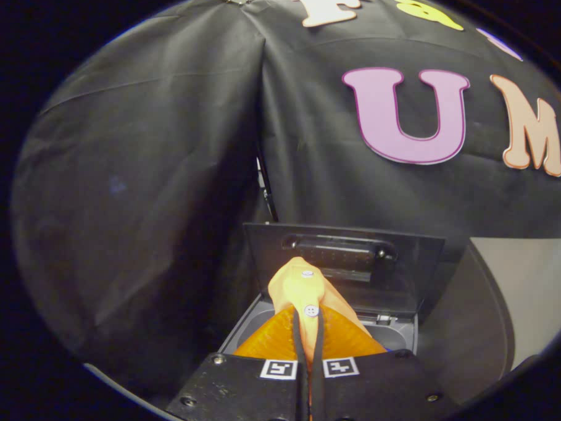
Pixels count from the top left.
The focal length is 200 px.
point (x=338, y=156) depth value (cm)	49.1
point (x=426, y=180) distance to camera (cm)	39.3
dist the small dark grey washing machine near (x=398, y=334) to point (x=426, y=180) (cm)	40.1
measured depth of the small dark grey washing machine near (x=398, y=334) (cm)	24.2
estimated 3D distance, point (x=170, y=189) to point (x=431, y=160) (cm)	55.6
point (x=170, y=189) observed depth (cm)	32.3
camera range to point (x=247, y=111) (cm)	43.4
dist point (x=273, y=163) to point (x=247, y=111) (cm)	18.1
